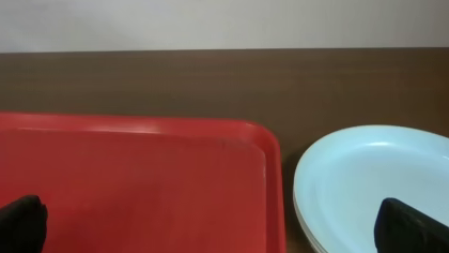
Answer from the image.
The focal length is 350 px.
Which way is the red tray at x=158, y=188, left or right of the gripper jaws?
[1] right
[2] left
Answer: 2
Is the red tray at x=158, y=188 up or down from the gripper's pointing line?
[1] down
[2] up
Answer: 1
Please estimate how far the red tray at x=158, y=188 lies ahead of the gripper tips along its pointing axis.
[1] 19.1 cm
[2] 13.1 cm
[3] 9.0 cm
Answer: 1
